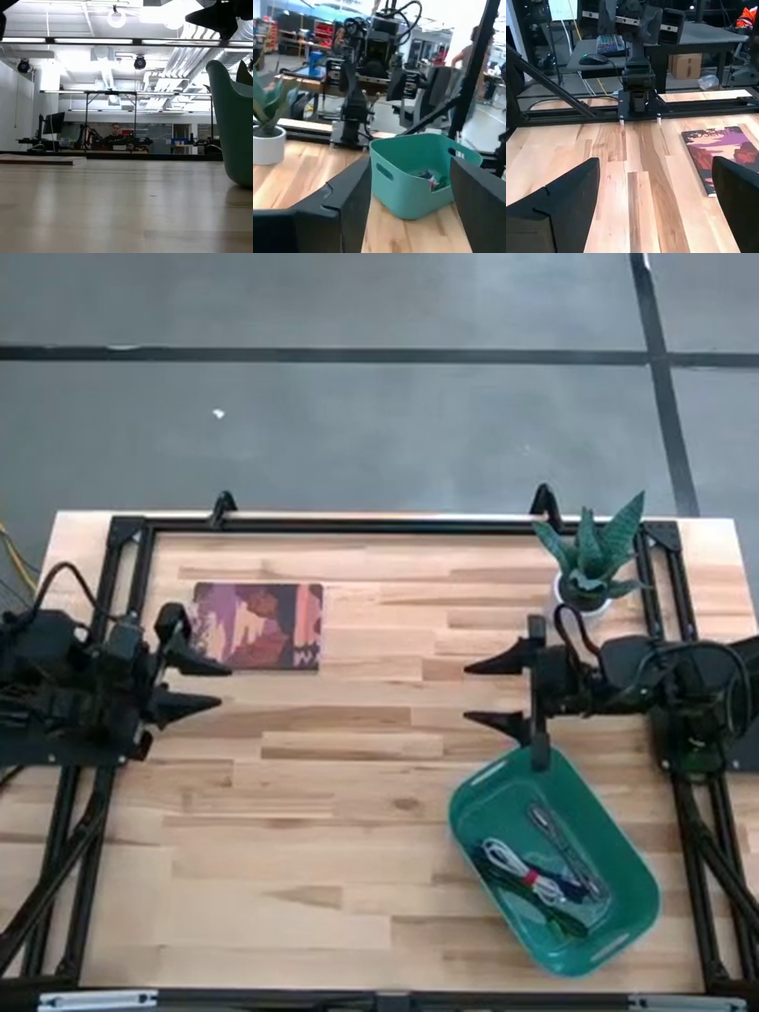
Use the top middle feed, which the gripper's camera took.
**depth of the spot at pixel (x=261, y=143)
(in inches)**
approximately 23 in

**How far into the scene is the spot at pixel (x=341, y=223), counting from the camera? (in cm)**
approximately 6 cm

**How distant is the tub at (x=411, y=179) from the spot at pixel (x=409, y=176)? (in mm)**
approximately 6 mm

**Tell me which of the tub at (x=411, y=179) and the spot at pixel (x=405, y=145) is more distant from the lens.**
the spot at pixel (x=405, y=145)

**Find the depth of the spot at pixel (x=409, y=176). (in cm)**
approximately 44 cm

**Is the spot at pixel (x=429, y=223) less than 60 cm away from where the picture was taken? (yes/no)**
yes

